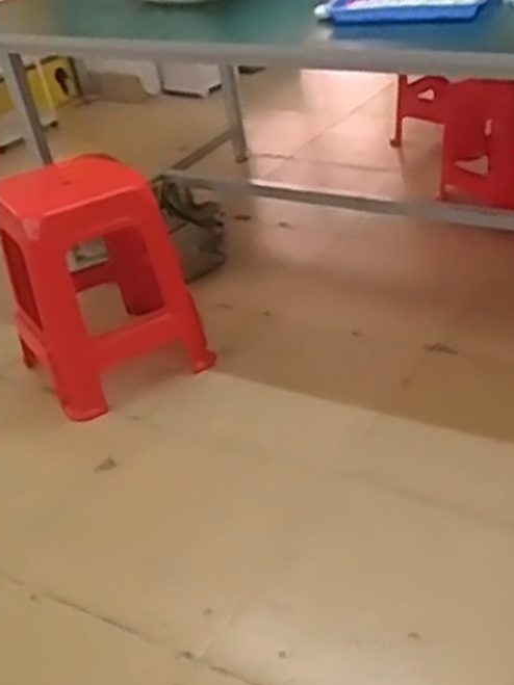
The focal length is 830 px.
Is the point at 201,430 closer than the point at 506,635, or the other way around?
the point at 506,635

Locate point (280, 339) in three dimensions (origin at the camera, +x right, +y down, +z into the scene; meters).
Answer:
(0.066, -0.002, 2.183)

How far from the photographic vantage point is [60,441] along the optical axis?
1941mm

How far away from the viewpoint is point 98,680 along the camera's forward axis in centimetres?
133.7

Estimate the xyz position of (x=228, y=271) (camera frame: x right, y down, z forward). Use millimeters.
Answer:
(-80, -209, 2607)

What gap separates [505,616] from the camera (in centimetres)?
129.6

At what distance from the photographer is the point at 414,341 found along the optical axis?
207.5 cm

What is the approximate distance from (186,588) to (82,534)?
0.30 m

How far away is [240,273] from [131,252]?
472mm

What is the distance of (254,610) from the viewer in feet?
4.60

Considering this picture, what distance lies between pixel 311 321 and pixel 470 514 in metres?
0.83

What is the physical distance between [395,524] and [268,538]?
24.0 centimetres

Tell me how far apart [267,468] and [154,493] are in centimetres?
24.4

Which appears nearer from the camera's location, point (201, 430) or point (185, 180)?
point (201, 430)

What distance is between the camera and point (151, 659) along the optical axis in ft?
4.45

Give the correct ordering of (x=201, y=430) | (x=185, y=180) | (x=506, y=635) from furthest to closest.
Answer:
(x=185, y=180) → (x=201, y=430) → (x=506, y=635)

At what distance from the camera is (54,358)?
196.9cm

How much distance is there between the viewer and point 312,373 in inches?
84.21

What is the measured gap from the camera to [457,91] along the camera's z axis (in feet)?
8.79

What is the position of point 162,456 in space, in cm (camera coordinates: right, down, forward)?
(-20.2, 25.6, 183.5)

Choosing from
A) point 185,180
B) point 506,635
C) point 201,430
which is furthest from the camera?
point 185,180

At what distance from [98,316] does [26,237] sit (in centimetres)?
48.1
